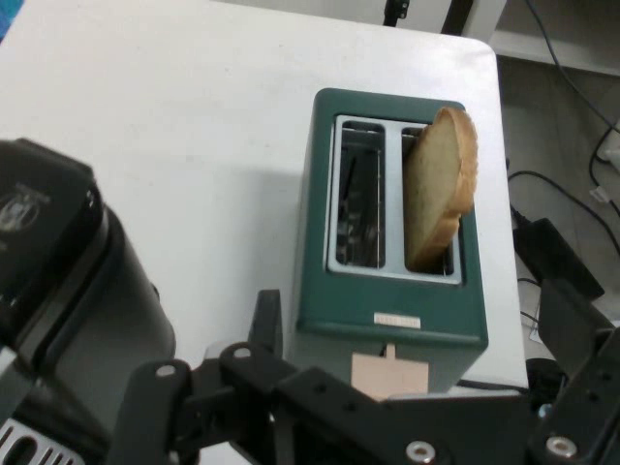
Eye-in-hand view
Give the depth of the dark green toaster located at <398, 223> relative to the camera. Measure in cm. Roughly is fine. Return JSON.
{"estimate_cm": 42}
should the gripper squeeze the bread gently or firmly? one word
Gently
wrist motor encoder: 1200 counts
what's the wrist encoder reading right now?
1200 counts
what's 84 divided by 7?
84 divided by 7 is 12.
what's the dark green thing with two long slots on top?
It's a toaster.
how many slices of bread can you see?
There is one slice of bread.
